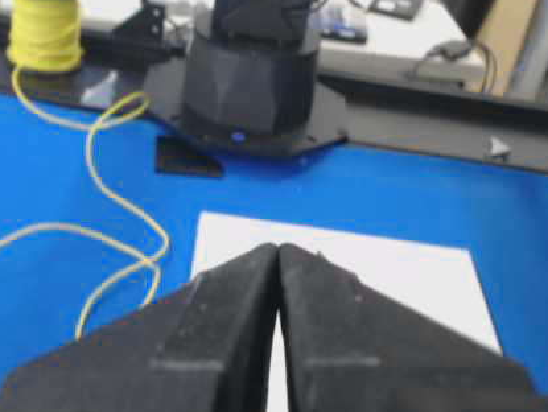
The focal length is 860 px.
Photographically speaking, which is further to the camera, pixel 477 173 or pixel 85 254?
pixel 477 173

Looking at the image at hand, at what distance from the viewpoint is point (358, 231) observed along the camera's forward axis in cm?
65.1

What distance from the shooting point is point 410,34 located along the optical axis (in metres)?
1.087

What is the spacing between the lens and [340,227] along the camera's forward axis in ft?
2.153

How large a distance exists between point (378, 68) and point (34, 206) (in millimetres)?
534

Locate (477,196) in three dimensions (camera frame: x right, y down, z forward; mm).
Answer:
(171, -8, 720)

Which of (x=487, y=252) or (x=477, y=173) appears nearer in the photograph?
(x=487, y=252)

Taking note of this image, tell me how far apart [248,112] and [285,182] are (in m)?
0.068

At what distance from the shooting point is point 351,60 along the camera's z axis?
1.022m

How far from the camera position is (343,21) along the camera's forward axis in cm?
107.0

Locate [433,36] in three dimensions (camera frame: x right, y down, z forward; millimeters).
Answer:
(202, -214, 1089)

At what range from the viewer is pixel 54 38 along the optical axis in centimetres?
79.2

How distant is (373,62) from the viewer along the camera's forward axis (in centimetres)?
102.5

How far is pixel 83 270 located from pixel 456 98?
45.9 centimetres

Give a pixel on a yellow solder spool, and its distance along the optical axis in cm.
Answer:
(48, 20), 78.2 cm

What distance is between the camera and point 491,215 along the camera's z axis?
2.278 feet

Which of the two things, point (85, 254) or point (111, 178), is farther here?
point (111, 178)

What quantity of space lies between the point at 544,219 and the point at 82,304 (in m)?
0.382
